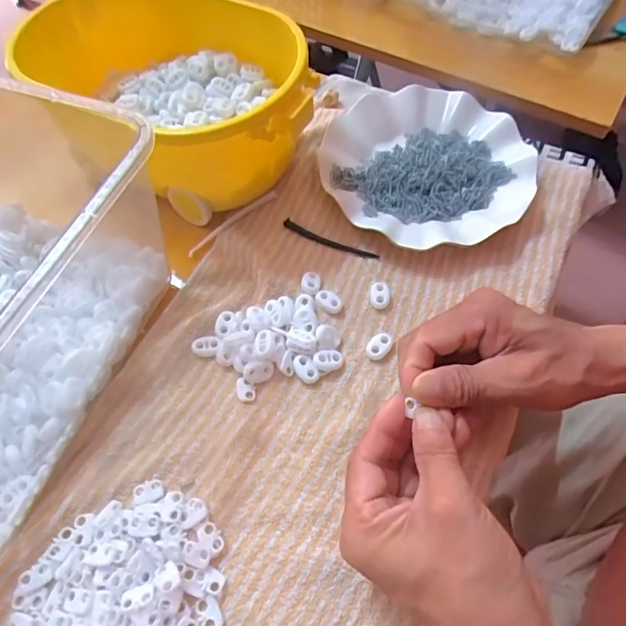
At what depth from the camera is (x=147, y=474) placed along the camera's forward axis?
30.2 cm

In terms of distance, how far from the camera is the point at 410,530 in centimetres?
22.4

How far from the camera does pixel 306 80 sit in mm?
348

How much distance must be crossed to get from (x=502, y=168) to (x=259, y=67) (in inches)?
9.25

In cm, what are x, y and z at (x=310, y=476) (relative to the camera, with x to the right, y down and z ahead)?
(-0.2, 10.6, 30.0)

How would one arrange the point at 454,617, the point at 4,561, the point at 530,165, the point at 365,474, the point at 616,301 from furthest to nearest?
the point at 616,301 → the point at 530,165 → the point at 4,561 → the point at 365,474 → the point at 454,617

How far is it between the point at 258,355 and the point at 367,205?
0.529 feet

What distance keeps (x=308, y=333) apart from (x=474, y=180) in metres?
0.205

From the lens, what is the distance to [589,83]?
529 mm

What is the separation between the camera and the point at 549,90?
1.767 ft

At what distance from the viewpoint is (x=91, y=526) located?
28.3cm

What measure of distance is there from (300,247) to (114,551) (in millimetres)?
251

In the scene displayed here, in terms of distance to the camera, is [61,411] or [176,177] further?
[176,177]

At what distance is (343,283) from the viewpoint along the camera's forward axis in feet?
1.213

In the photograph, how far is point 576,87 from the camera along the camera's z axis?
531 millimetres

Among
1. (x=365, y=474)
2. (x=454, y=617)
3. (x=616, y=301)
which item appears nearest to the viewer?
(x=454, y=617)

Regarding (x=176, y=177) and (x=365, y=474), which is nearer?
(x=365, y=474)

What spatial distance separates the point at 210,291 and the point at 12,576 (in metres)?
0.218

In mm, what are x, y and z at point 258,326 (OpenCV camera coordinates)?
(-40, 10, 338)

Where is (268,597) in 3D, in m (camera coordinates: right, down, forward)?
(-0.026, 0.164, 0.268)

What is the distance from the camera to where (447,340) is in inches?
10.68

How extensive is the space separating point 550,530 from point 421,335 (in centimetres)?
24.2

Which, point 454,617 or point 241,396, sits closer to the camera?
point 454,617
